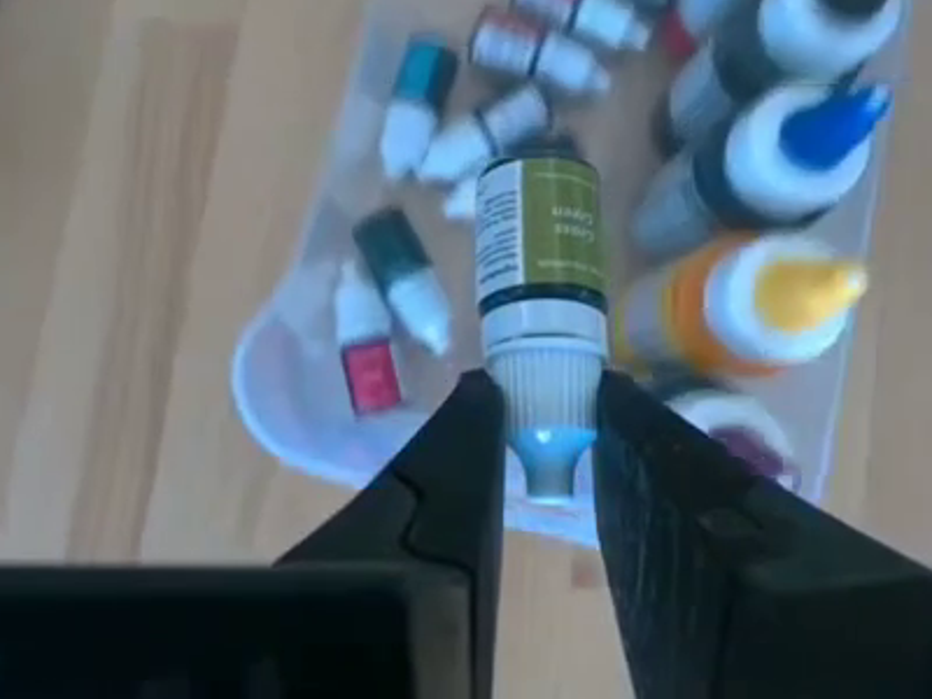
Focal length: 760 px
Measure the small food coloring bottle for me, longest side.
4.8 centimetres
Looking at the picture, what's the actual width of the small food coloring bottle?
1.7 centimetres
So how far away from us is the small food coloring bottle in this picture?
10.3 centimetres
